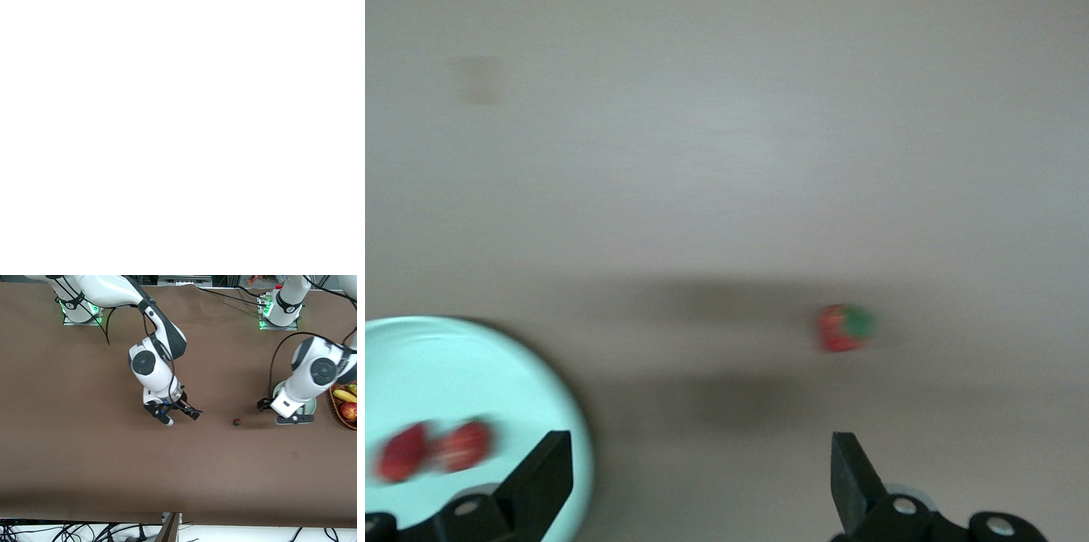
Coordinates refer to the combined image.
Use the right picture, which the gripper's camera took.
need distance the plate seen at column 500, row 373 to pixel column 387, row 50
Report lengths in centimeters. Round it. 21 centimeters
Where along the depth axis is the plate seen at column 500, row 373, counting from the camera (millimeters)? 295 millimeters
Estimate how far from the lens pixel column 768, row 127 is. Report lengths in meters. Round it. 0.28 meters
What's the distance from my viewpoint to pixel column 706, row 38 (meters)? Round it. 0.27 meters
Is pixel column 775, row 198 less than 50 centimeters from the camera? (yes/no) yes
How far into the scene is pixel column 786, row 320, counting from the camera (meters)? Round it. 0.30 meters
